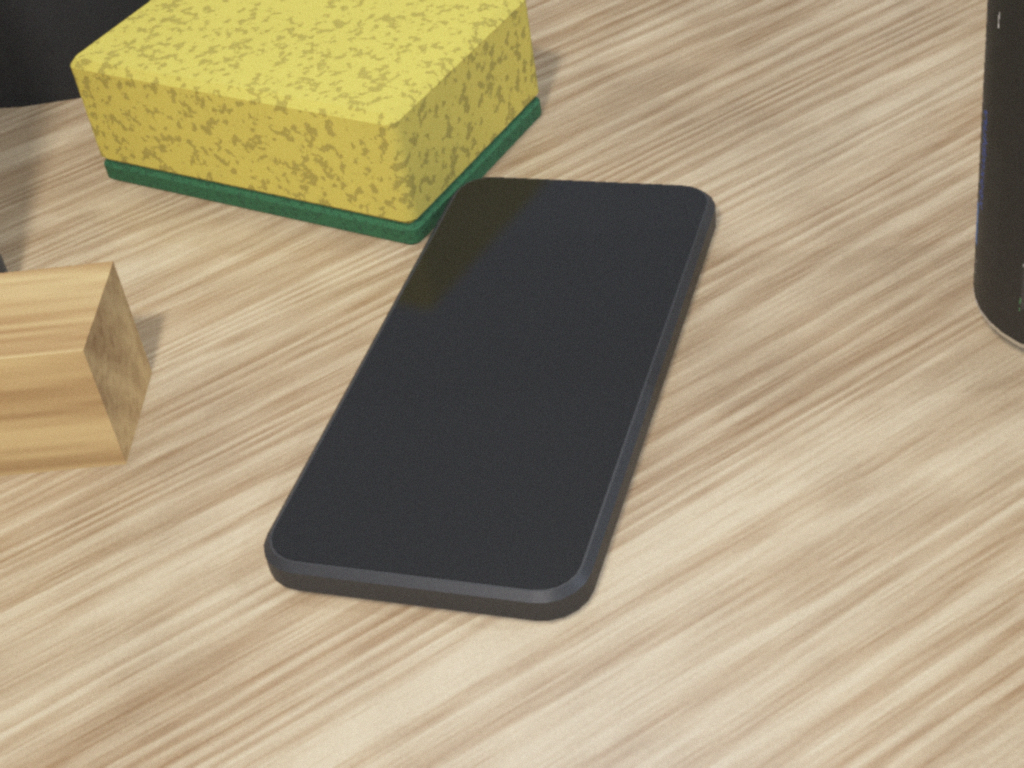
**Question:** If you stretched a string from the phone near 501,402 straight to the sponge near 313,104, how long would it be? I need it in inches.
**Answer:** around 4.0 inches

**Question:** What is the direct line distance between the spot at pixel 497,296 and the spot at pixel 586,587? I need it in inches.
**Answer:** around 3.7 inches

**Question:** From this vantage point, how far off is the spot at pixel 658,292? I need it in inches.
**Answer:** around 15.0 inches

